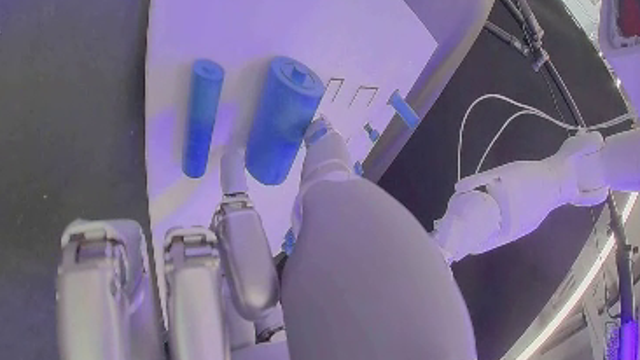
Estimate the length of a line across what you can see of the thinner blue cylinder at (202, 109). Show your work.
Actual size ≈ 5.0 cm
Opposite edges: (194, 177), (209, 60)
Size in pixels = √((209 - 194)² + (177 - 60)²) = 118 px
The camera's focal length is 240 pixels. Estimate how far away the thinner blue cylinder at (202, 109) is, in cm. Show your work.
Depth = focal length × actual size / size in pixels = 240 × 5.0 / 118 = 10.2 cm
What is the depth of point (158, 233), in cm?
15.0
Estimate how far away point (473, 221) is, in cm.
31.3
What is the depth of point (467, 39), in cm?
42.1
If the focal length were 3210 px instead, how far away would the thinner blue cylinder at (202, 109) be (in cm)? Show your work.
Depth = focal length × actual size / size in pixels = 3210 × 5.0 / 118 = 136.0 cm
